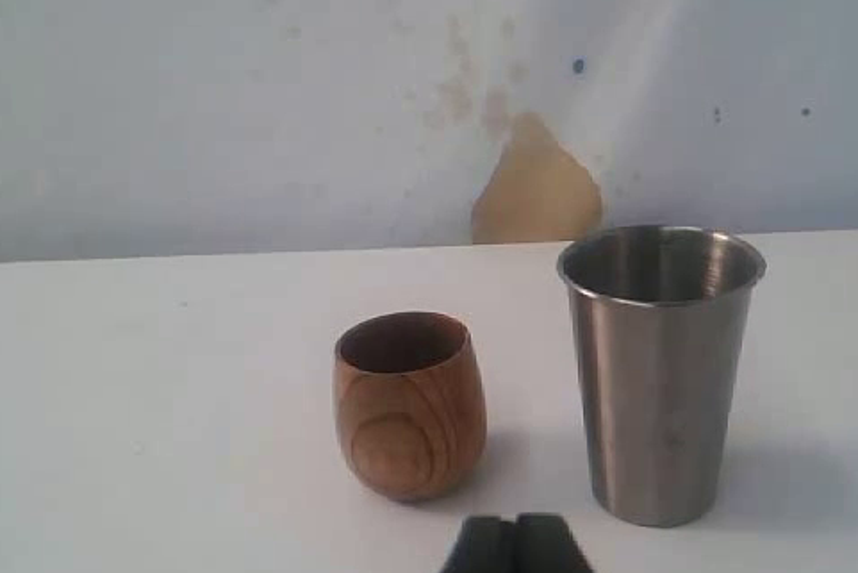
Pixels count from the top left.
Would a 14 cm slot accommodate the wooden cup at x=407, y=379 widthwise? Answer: yep
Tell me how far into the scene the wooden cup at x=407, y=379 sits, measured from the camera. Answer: It's 37.8 cm away.
